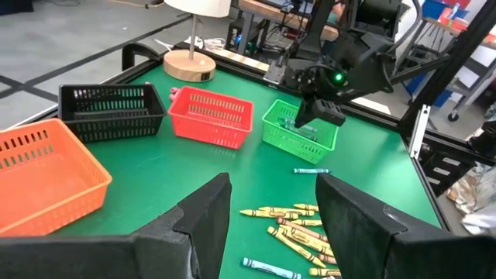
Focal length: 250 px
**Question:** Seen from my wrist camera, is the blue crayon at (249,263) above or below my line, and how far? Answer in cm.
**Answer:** You need 19.8 cm down.

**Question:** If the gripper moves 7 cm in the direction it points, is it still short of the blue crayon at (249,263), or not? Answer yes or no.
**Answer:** Yes.

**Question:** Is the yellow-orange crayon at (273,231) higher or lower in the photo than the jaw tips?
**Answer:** In the photo, the yellow-orange crayon at (273,231) appears lower than the jaw tips.

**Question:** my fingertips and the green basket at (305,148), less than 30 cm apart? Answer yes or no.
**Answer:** No.

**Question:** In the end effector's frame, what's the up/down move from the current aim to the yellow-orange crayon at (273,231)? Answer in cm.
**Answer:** Estimate: 19.1 cm down.

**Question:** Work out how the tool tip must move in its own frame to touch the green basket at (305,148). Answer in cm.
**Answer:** Move the gripper 10.1 cm right, 12.9 cm down and 37.5 cm forward.

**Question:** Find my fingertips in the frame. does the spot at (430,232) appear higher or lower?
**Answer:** In the frame, the spot at (430,232) appears lower than the fingertips.

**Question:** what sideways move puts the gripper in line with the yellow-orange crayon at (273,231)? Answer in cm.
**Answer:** Estimate: 2.3 cm right.

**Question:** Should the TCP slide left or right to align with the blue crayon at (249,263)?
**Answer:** My answer: left.

